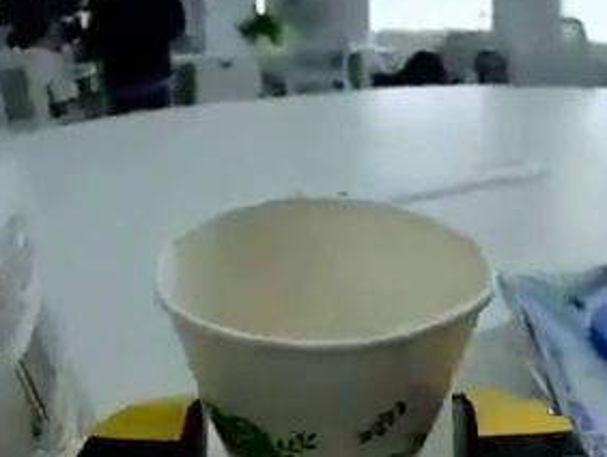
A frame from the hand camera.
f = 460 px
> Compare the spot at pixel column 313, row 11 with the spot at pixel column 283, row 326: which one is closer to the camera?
The spot at pixel column 283, row 326, by the look of it.
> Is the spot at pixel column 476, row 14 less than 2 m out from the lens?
no
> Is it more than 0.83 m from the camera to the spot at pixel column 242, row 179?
no
